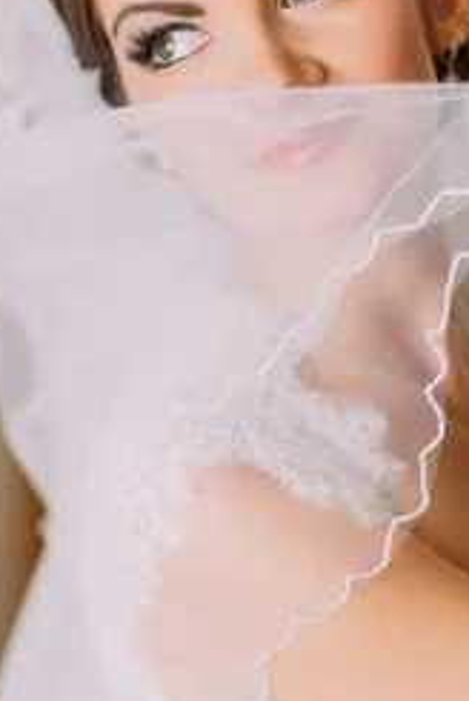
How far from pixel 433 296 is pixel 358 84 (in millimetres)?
133

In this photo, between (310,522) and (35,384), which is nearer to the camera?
(310,522)

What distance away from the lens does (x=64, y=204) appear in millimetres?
902

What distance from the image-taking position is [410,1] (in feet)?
3.13

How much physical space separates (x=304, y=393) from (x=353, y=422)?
31 mm

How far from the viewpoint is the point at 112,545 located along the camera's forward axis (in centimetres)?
82

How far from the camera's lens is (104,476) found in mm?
829

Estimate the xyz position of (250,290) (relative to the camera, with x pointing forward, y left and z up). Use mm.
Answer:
(924, -9, 35)

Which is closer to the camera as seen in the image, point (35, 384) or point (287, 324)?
point (287, 324)

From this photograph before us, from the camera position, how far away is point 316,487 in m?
0.77

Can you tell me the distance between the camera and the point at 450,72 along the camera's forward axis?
107 cm

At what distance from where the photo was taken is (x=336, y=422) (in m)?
0.83

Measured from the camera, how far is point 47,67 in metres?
1.02

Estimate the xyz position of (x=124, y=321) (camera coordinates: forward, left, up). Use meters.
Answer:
(0.91, 0.06, 0.02)

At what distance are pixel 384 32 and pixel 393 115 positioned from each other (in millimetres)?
136

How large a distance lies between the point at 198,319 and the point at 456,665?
10.3 inches

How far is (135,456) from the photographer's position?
2.64ft

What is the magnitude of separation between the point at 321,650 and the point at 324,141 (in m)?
0.27

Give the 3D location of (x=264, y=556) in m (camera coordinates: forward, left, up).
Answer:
(0.74, -0.01, -0.10)

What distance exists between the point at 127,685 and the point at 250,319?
0.22 meters
